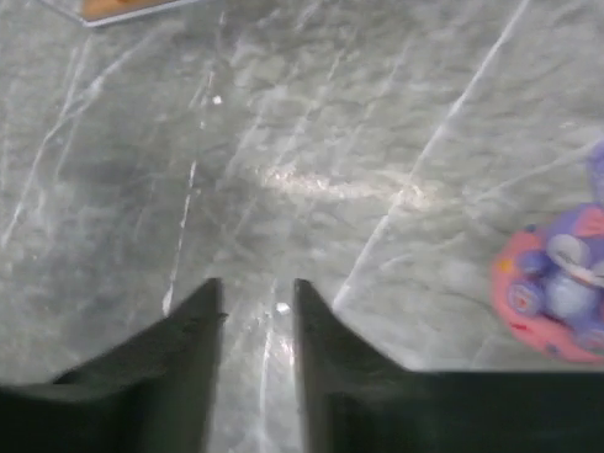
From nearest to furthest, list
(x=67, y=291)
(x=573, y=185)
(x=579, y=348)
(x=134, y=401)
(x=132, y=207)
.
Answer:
(x=134, y=401) → (x=579, y=348) → (x=573, y=185) → (x=132, y=207) → (x=67, y=291)

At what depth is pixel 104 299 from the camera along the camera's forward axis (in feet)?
1.142

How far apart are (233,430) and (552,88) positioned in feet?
0.834

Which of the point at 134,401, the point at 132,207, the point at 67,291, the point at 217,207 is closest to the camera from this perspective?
the point at 134,401

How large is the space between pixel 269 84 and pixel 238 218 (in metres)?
0.086

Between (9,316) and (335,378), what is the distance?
413 mm

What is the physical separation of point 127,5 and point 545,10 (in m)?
0.273

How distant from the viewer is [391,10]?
272mm

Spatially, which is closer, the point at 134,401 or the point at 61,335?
the point at 134,401

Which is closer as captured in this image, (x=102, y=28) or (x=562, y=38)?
(x=562, y=38)

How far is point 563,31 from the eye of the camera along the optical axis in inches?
9.20

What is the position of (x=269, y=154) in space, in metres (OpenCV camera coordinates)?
(-0.020, -0.044, 0.297)

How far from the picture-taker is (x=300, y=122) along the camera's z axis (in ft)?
0.952

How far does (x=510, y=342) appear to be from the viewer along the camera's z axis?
0.231 metres

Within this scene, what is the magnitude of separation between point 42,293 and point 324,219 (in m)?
0.251

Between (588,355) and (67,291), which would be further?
(67,291)

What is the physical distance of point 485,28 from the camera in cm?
24.9

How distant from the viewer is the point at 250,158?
0.995ft

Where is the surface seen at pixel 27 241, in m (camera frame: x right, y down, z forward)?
(-0.231, 0.013, 0.393)

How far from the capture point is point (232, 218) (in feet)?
1.000

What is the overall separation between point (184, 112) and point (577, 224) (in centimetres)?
24.8

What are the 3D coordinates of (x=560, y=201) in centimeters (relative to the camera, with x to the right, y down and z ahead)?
(11.8, -1.2, 22.8)

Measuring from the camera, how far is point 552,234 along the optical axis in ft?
0.626
